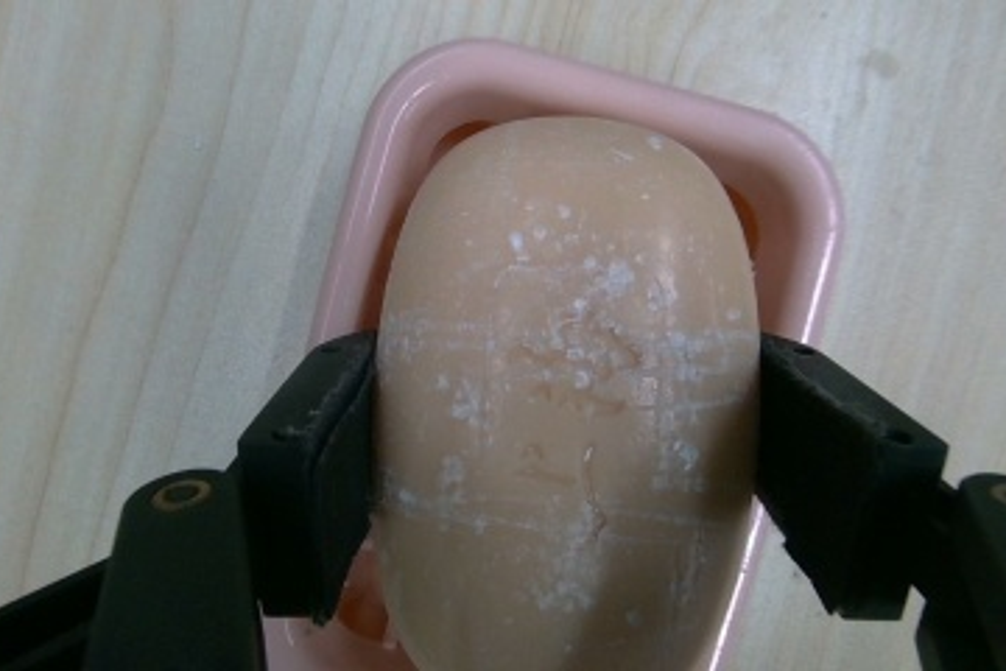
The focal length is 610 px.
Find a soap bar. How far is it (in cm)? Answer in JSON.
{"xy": [565, 415], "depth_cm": 7.5}
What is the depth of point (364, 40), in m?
0.13
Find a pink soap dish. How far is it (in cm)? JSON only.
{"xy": [473, 85], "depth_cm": 10.1}
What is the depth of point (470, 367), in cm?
7.6
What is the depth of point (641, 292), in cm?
7.6
